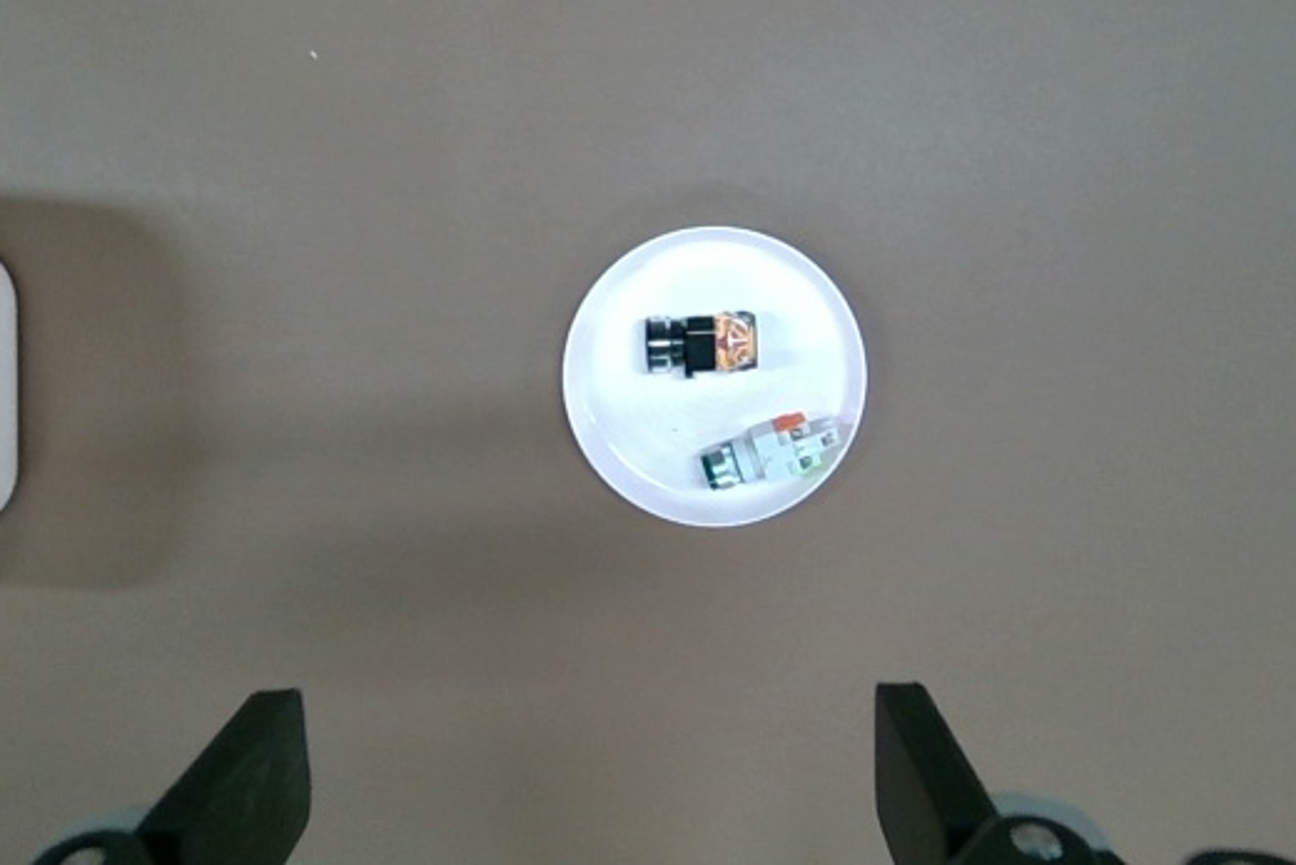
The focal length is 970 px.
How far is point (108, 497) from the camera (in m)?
0.638
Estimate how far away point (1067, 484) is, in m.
0.599
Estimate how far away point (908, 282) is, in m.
0.592
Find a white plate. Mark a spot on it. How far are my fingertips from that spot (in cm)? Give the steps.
Where the fingertips would meet: pixel (590, 704), depth ≈ 16.4 cm
White plate: pixel (644, 425), depth ≈ 60.7 cm
Forward = object depth - fingertip depth = 60.7 - 16.4 = 44.3 cm
Right of the fingertips ≈ 0.5 cm
Down from the fingertips ≈ -1.5 cm
Straight-line distance = √(forward² + right² + down²) = √(44.3² + 0.5² + (-1.5)²) = 44.3 cm
